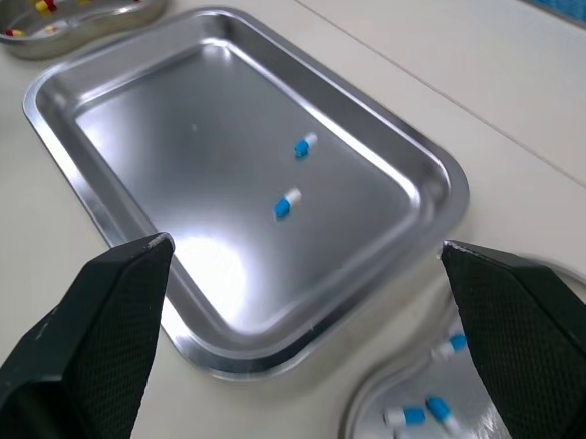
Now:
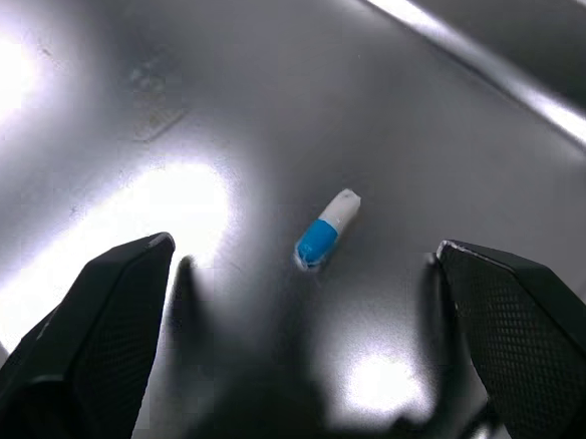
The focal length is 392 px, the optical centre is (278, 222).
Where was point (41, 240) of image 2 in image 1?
[175, 205]
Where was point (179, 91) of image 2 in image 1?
[238, 153]
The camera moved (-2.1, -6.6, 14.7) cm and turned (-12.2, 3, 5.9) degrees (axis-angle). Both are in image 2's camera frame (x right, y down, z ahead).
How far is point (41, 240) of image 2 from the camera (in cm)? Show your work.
In image 1: (175, 205)
Lens distortion: small
Without the rotation = (175, 205) rotated by (12.2, -3, -5.9) degrees = (144, 131)
Parallax in y = 131 - 240 = -109 px
Pixels from centre = 131 - 222 = -91 px
Depth = (focal length × move down - pixels from centre × move ahead) / parallax = (392 × (-6.6) - (-91) × 14.7) / (-109) = (-2587.2 - (-1337.7)) / (-109) = -1249.5 / (-109) = 11.5 cm
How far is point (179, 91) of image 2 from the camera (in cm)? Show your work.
In image 1: (238, 153)
Lens distortion: small
Without the rotation = (238, 153) rotated by (12.2, -3, -5.9) degrees = (202, 67)
Parallax in y = 67 - 91 = -24 px
Pixels from centre = 67 - 222 = -155 px
Depth = (focal length × move down - pixels from centre × move ahead) / parallax = (392 × (-6.6) - (-155) × 14.7) / (-24) = (-2587.2 - (-2278.5)) / (-24) = -308.7 / (-24) = 12.9 cm
